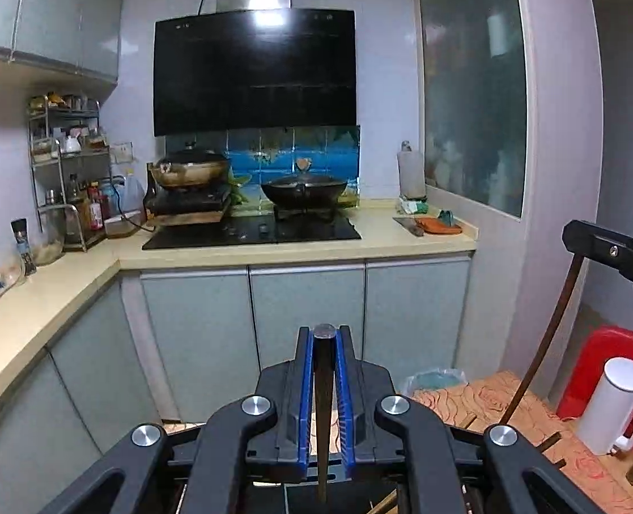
Is it the case that the surface at (559, 179) lies farther from the camera than the surface at (67, 257)? Return JSON. -> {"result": false}
Is it the case that the surface at (559, 393) lies farther from the camera than the surface at (266, 356)? Return JSON. -> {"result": true}
Say the depth of the surface at (75, 29). [inches] Return JSON. -> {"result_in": 33.3}
How far is the surface at (209, 190) from me, looking through this camera? [inches] Return JSON. -> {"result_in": 46.7}
What's the depth to the surface at (391, 234)? [inches] Return JSON. -> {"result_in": 47.1}
How much is the distance from the surface at (67, 257) to the surface at (391, 234)? [inches] Return JSON. -> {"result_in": 45.7}
